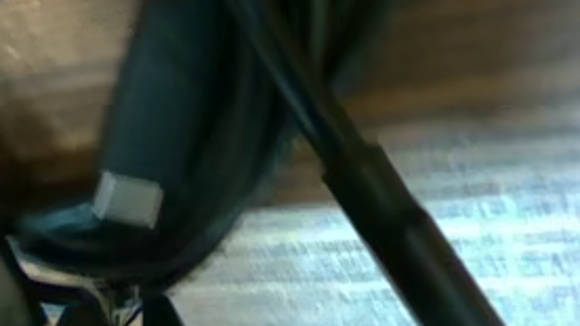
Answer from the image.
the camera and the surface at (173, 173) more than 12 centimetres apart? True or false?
false
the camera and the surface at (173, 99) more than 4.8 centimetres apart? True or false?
true
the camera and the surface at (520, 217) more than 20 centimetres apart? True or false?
false
